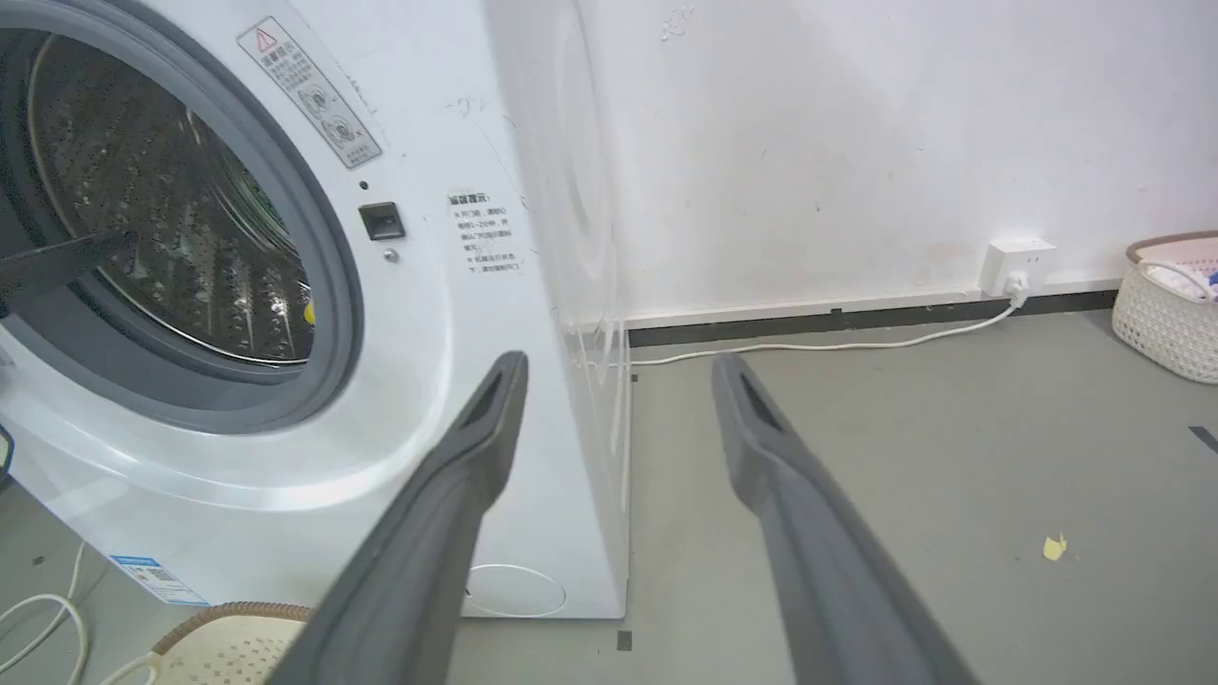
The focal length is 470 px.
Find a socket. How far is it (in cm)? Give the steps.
Location: (1025, 253)
Opposite edges: (983, 267), (1051, 267)
Size in the image = 1051 - 983 = 68 px
Physical size: about 10.8 cm
Depth = focal length * physical size / size in the image = 470 * 10.8 / 68 = 74.6 cm
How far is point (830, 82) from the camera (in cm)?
66.4
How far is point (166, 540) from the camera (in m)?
0.484
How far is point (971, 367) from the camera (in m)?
0.765
